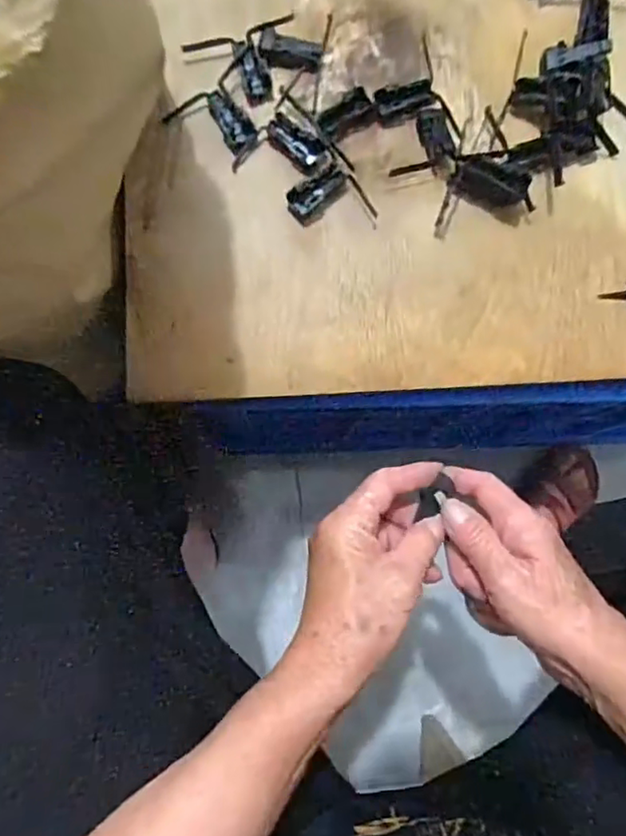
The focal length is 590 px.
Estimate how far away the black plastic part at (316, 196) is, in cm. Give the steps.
Endpoints: (291, 215), (341, 169)
Physical span ≈ 4.9 cm
Span in pixels = √((341 − 291)² + (215 − 169)²) = 68 px
Depth = focal length × physical span / span in pixels = 590 × 4.9 / 68 = 42.5 cm
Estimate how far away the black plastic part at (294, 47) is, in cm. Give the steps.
Endpoints: (258, 43), (321, 63)
Physical span ≈ 4.9 cm
Span in pixels = √((321 − 258)² + (63 − 43)²) = 66 px
Depth = focal length × physical span / span in pixels = 590 × 4.9 / 66 = 43.8 cm
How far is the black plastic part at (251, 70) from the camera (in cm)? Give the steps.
Endpoints: (244, 42), (263, 104)
Physical span ≈ 4.7 cm
Span in pixels = √((263 − 244)² + (104 − 42)²) = 65 px
Depth = focal length × physical span / span in pixels = 590 × 4.7 / 65 = 42.7 cm
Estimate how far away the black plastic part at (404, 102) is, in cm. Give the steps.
Endpoints: (374, 110), (435, 95)
Physical span ≈ 4.7 cm
Span in pixels = √((435 − 374)² + (110 − 95)²) = 63 px
Depth = focal length × physical span / span in pixels = 590 × 4.7 / 63 = 44.0 cm
